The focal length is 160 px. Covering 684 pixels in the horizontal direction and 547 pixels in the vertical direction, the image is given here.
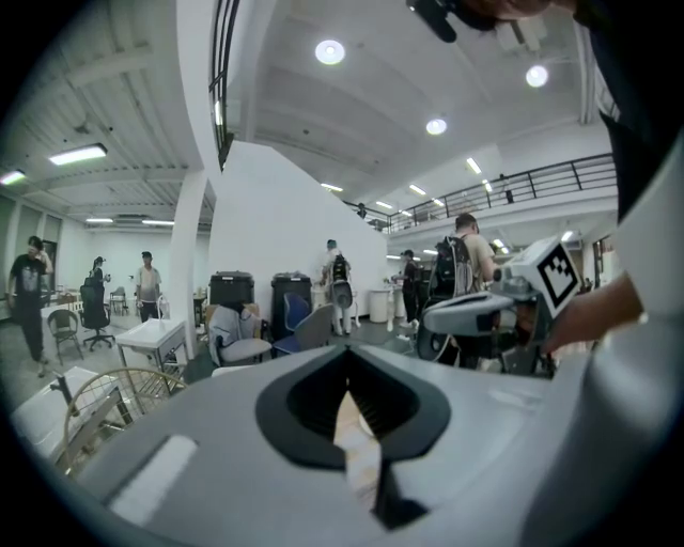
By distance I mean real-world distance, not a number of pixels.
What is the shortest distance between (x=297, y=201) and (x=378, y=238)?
2.354 metres

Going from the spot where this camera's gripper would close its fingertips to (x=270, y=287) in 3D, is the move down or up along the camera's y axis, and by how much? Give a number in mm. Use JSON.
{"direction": "down", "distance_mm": 311}

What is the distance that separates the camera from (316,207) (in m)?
3.346

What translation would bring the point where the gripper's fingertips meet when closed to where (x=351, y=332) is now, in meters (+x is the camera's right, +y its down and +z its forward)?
(0.142, 1.194, 2.839)

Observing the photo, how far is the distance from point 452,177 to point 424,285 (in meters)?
7.475

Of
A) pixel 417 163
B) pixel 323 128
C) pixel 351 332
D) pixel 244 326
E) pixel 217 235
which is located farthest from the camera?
pixel 417 163

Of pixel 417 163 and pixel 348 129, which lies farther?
pixel 417 163

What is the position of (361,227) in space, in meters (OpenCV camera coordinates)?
(0.473, -1.043, 4.024)

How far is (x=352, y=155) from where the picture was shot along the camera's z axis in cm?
621.2

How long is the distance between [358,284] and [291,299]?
7.218 feet

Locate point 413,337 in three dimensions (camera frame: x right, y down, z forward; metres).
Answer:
(1.246, 1.241, 2.616)

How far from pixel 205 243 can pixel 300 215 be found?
352.8cm

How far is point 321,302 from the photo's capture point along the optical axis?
2.850 metres

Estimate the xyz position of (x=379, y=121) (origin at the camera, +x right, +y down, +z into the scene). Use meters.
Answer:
(1.299, -5.201, 4.464)

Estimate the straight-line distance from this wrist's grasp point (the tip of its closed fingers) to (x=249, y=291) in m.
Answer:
2.312

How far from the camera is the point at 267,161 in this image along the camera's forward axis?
109.55 inches

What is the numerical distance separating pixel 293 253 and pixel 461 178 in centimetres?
853.5

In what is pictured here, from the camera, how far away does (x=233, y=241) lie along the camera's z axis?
2447 millimetres

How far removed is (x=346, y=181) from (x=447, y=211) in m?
5.257

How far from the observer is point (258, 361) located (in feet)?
4.855

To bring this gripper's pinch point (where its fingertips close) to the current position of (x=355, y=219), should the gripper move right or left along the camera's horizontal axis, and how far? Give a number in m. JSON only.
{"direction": "right", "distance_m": 0.295}

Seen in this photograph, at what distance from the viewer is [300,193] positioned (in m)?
3.158

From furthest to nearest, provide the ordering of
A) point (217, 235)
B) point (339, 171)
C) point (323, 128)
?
point (339, 171)
point (323, 128)
point (217, 235)

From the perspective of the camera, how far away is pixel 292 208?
9.996 ft

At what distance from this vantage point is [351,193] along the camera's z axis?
8709mm

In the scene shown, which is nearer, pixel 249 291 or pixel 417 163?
pixel 249 291

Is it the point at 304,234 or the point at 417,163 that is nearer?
the point at 304,234
